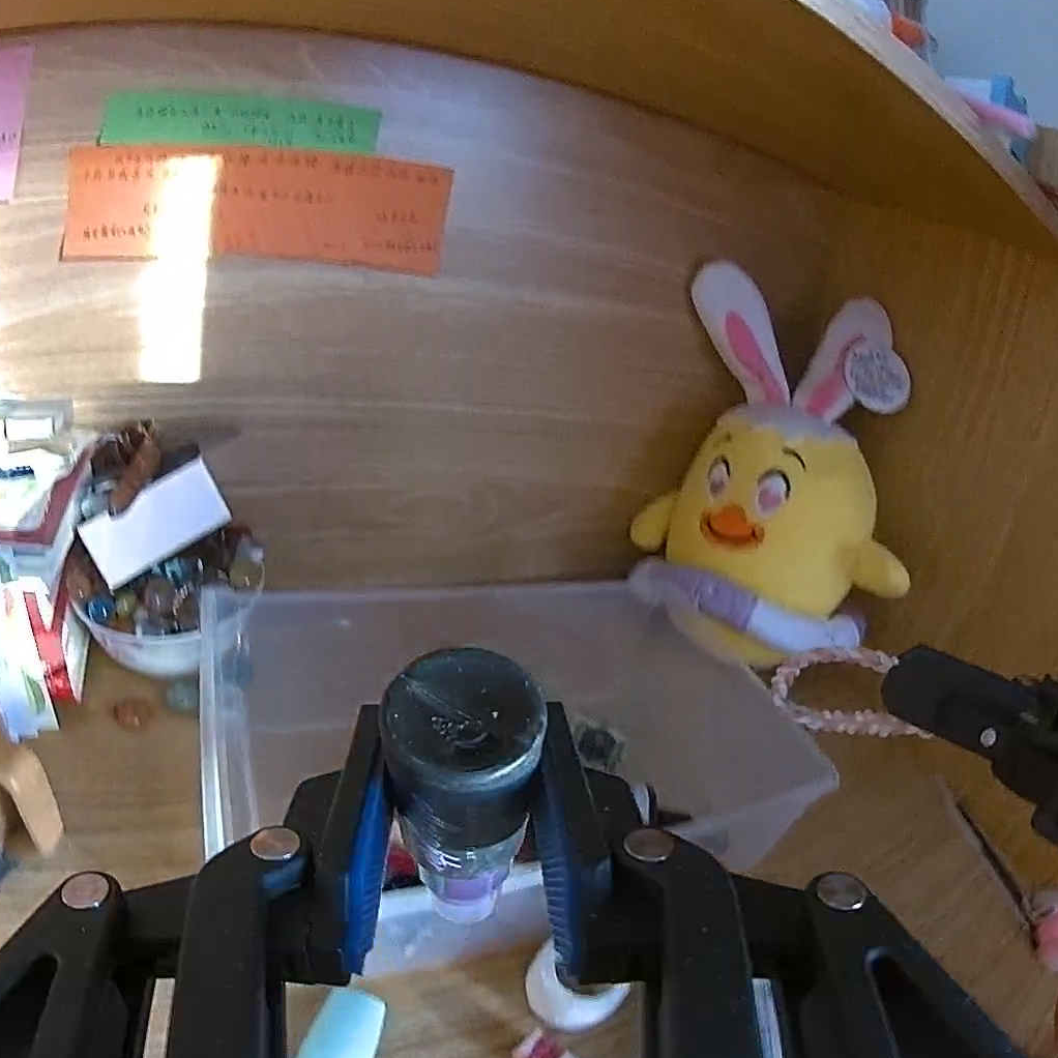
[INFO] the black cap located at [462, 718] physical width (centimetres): 2.5
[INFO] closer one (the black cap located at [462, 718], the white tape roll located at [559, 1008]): black cap
